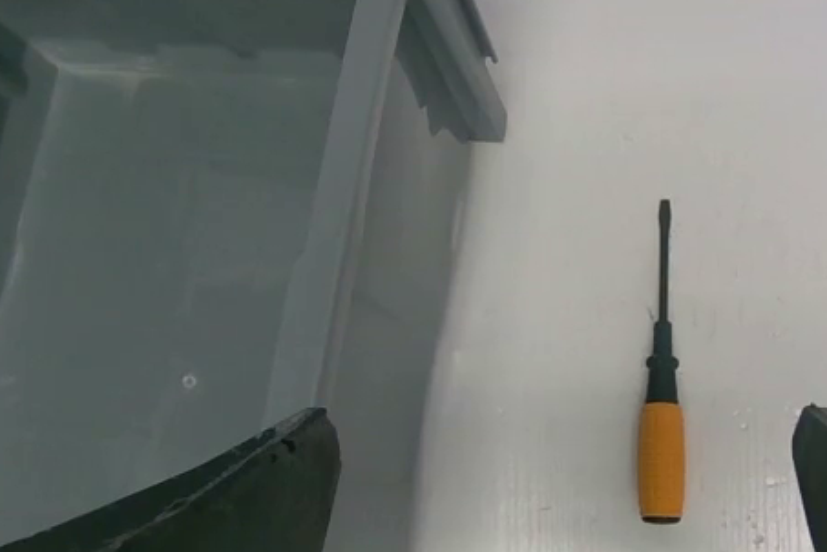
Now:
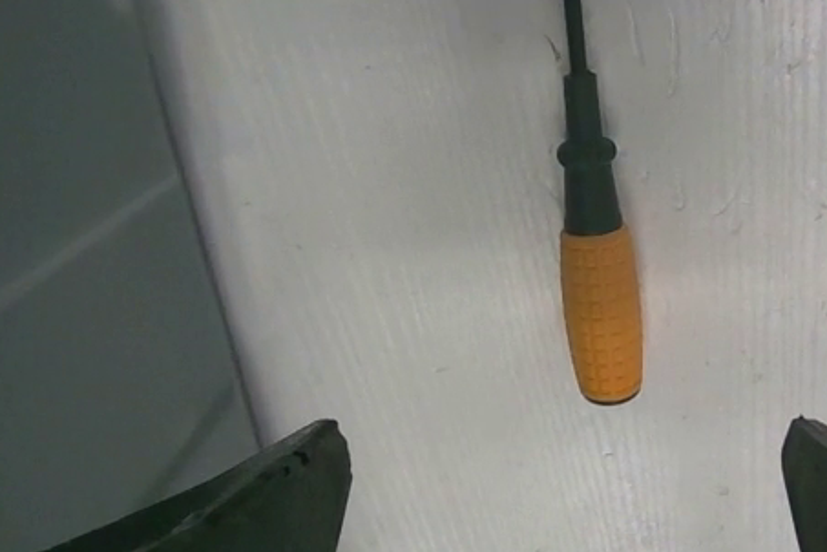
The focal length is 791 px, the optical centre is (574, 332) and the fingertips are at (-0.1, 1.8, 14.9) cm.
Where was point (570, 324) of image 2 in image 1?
[639, 461]
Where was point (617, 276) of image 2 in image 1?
[673, 429]
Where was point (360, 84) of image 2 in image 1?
[543, 320]
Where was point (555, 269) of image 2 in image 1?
[634, 436]
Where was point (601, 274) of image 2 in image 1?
[663, 425]
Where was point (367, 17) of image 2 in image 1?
[556, 287]
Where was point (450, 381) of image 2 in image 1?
[549, 521]
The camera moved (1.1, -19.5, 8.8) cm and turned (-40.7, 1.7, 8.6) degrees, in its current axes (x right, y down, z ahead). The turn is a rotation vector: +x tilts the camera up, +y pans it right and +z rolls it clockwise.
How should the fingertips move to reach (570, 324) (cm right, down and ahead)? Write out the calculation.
Match in image 1: (639, 461)
Lens distortion: small
Corrected for the turn = (639, 461) rotated by (40.7, -1.7, -8.6) degrees = (596, -161)
Parallax in y = -161 - 324 = -485 px
Pixels from centre = -161 - 332 = -493 px
Depth = (focal length * move down - pixels from centre * move ahead) / parallax = (791 * (-19.5) - (-493) * 8.8) / (-485) = (-15424.5 - (-4338.4)) / (-485) = -11086.1 / (-485) = 22.9 cm
Right of the camera = (x - centre x) * depth / focal length = (570 - 574) * 22.9 / 791 = -0.1 cm
Down from the camera = (y - centre y) * depth / focal length = (324 - 332) * 22.9 / 791 = -0.2 cm
Offset = (right, down, depth) - fingertips = (-0.1, -0.2, 22.9) - (-0.1, 1.8, 14.9) = (0.0, -2.0, 8.0) cm
Between the fingers? no
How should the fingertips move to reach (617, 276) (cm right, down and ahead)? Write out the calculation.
Match in image 1: (673, 429)
Lens distortion: small
Corrected for the turn = (673, 429) rotated by (40.7, -1.7, -8.6) degrees = (632, -212)
Parallax in y = -212 - 276 = -488 px
Pixels from centre = -212 - 332 = -544 px
Depth = (focal length * move down - pixels from centre * move ahead) / parallax = (791 * (-19.5) - (-544) * 8.8) / (-488) = (-15424.5 - (-4787.2)) / (-488) = -10637.3 / (-488) = 21.8 cm
Right of the camera = (x - centre x) * depth / focal length = (617 - 574) * 21.8 / 791 = 1.2 cm
Down from the camera = (y - centre y) * depth / focal length = (276 - 332) * 21.8 / 791 = -1.5 cm
Offset = (right, down, depth) - fingertips = (1.2, -1.5, 21.8) - (-0.1, 1.8, 14.9) = (1.3, -3.3, 6.9) cm
Between the fingers? no
